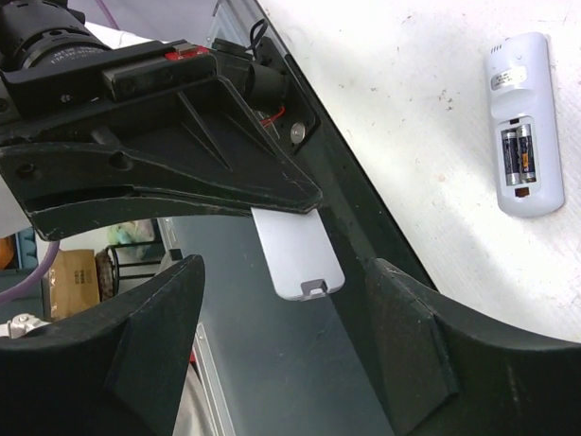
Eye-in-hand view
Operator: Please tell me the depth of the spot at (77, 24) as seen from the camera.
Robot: 20.5 cm
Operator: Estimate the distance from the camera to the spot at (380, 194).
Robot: 41.4 cm
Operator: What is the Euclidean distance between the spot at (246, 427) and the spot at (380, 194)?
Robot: 48.5 cm
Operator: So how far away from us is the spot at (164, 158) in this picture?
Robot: 14.8 cm
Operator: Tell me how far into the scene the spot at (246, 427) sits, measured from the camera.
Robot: 64.2 cm
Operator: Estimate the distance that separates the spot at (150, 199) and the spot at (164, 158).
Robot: 2.2 cm
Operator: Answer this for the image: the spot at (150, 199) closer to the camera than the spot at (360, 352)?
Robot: Yes
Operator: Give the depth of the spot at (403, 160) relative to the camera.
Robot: 39.1 cm
